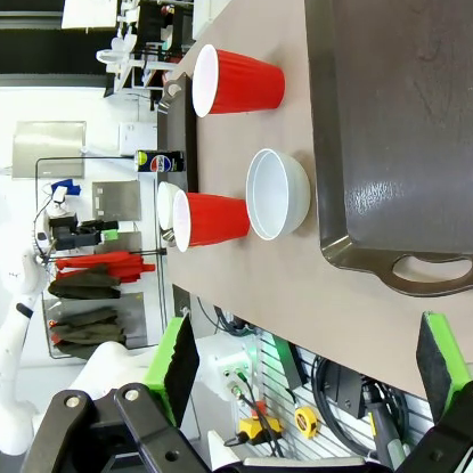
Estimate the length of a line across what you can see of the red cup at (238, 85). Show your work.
True size ≈ 7.6 cm
Edges: (238, 55), (238, 112)
Size in the image = 112 − 55 = 57 px
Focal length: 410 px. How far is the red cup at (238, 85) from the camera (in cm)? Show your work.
Depth = focal length × true size ÷ size in the image = 410 × 7.6 ÷ 57 = 54.7 cm
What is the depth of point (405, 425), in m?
0.556
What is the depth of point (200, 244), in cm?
62.6
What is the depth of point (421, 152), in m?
0.350
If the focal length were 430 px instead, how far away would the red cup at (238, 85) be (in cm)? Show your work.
Depth = focal length × true size ÷ size in the image = 430 × 7.6 ÷ 57 = 57.3 cm
